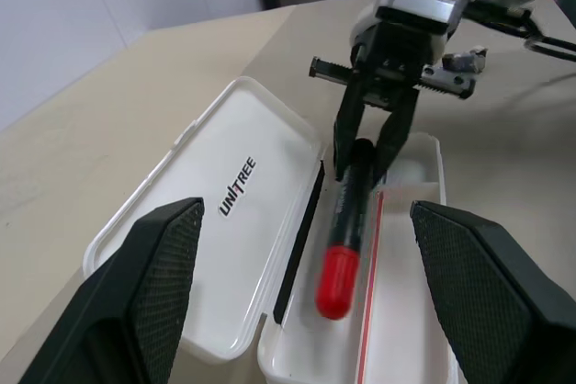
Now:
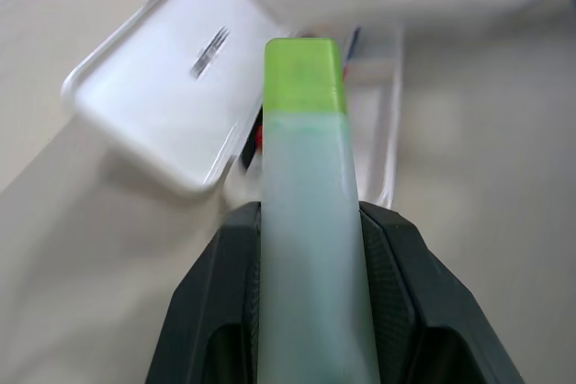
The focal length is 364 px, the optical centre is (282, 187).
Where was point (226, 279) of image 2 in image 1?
on the gripper
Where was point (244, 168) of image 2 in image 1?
[277, 325]
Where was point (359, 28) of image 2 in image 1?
hidden
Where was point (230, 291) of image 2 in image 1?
on the gripper
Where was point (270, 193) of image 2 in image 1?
moved
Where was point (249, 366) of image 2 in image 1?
on the gripper
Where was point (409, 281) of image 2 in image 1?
on the gripper
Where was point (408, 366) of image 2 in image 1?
on the gripper
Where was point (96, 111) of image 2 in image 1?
hidden
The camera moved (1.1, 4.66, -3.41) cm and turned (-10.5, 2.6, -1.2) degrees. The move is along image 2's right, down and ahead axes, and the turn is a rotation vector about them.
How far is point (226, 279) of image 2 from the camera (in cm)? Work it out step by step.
In image 1: it moves with the camera, so can't triangulate
Depth by eye: about 6.4 cm
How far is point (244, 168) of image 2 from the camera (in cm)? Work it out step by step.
In image 1: (277, 325)
Lens distortion: small
Corrected for the turn = (277, 325) rotated by (10.5, -2.6, 1.2) degrees = (259, 253)
Shift in y = 253 - 168 = 85 px
Pixels from centre = 253 - 187 = 66 px
Depth = (focal length * move down - pixels from centre * move ahead) / shift = (364 * 4.66 - 66 * (-3.41)) / 85 = (1696.24 - (-225.06)) / 85 = 1921.3 / 85 = 22.6 cm
